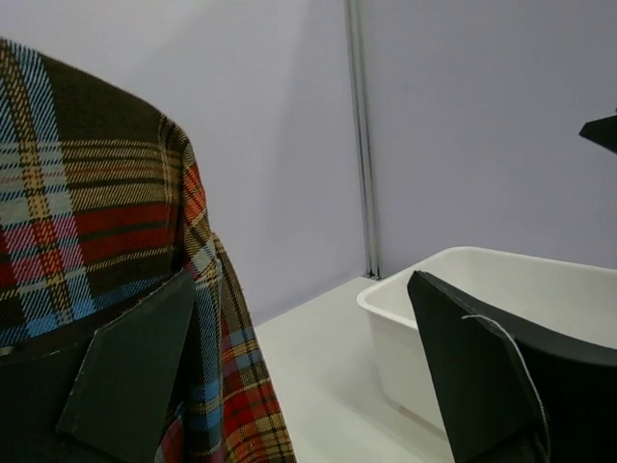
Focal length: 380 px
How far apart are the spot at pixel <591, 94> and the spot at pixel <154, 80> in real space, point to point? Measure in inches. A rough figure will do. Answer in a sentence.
Taking depth into account, the spot at pixel <591, 94> and the spot at pixel <154, 80> are 29 inches apart.
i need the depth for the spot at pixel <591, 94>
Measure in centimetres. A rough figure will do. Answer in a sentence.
In this image, the depth of the spot at pixel <591, 94> is roughly 61 centimetres.
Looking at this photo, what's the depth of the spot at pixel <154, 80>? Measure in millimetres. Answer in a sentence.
The camera is separated from the spot at pixel <154, 80> by 635 millimetres.
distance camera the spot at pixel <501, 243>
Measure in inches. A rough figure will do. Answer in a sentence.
The spot at pixel <501, 243> sits 31 inches from the camera.
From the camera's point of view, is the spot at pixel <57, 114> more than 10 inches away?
no
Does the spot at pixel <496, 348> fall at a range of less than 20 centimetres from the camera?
yes
